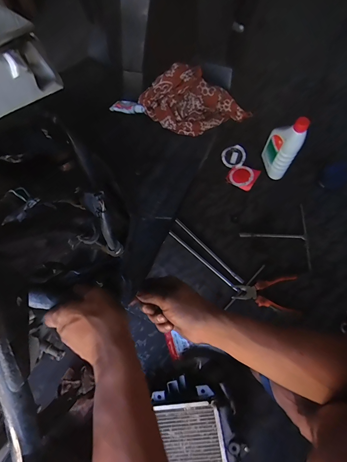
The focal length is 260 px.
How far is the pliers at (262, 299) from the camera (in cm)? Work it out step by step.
Opposite edges: (232, 298), (297, 277)
Physical span across the line of sight ≈ 16.6 cm
Span in the image = √((297 - 232)² + (298 - 277)²) = 68 px
Depth = focal length × physical span / span in the image = 260 × 16.6 / 68 = 63.5 cm
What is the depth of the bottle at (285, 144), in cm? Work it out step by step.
Opposite edges: (305, 117), (268, 177)
Physical span across the line of sight ≈ 18.4 cm
Span in the image = √((305 - 268)² + (177 - 117)²) = 70 px
Depth = focal length × physical span / span in the image = 260 × 18.4 / 70 = 68.3 cm
